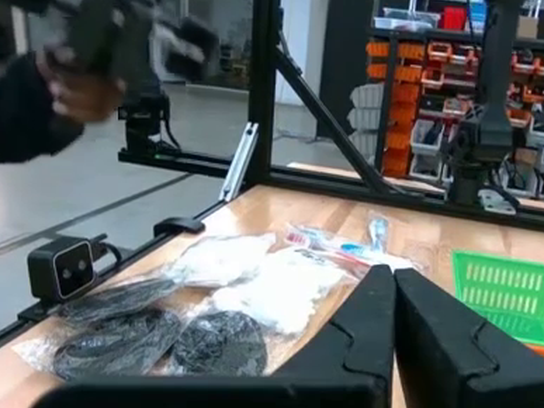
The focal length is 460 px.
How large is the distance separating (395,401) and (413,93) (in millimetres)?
2491

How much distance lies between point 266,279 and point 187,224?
0.675ft

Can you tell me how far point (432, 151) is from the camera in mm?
2537

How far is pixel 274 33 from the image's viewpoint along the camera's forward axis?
2.521 feet

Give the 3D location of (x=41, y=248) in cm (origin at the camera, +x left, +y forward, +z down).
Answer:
(20.1, 43.9, 3.9)

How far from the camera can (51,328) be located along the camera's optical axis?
39.7cm

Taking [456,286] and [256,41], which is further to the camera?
[256,41]

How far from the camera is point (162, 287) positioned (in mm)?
459

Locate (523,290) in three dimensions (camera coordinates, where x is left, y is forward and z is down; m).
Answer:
(-0.259, 0.436, 0.090)

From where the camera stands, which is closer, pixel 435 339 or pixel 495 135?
pixel 435 339

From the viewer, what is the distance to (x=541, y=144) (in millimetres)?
2167

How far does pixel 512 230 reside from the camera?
0.694m

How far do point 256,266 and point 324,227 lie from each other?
0.190 meters

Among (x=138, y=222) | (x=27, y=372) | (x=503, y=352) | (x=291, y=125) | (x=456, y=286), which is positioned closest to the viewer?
(x=503, y=352)

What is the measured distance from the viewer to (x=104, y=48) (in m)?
0.358

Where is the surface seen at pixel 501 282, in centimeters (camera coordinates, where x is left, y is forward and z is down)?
(-23.8, 44.3, 8.1)

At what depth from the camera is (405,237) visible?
63.8 cm

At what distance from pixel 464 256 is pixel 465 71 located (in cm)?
225.4

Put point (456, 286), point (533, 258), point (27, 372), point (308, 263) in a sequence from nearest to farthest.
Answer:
point (27, 372)
point (456, 286)
point (308, 263)
point (533, 258)

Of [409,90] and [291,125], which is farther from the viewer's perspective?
[291,125]

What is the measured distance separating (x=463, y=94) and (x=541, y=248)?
2.021 m

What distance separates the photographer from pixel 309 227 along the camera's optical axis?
64.8cm

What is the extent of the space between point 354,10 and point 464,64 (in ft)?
6.964
